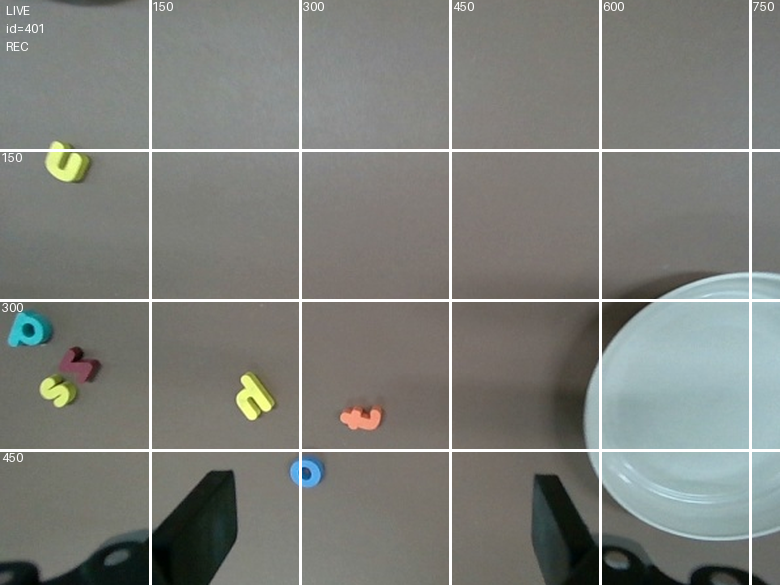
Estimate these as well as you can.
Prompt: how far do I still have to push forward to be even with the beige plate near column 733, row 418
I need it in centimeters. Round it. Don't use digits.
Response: nineteen centimetres

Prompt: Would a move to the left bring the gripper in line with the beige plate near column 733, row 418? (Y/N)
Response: N

